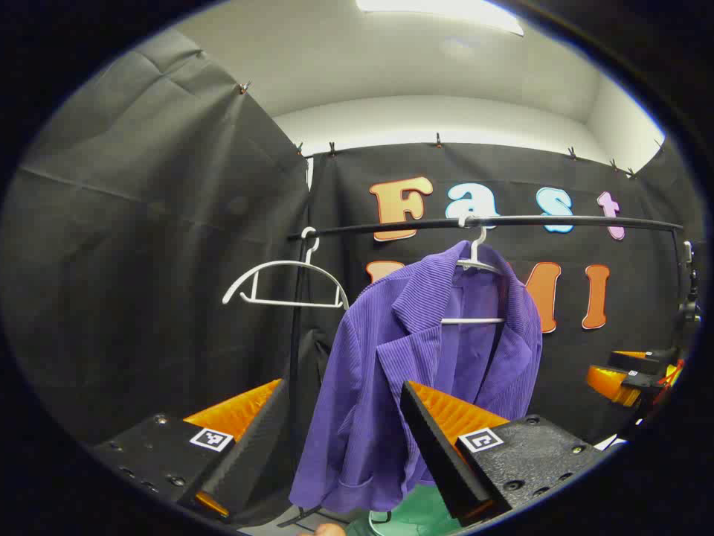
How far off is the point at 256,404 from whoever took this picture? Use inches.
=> 4.0 in
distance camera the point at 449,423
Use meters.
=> 0.084 m
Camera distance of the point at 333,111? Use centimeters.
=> 193.4 cm
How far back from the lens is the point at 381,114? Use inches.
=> 69.0 in
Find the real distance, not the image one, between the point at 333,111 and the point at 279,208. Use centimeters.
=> 188.7 cm
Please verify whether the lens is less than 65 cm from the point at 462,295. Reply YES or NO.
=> YES
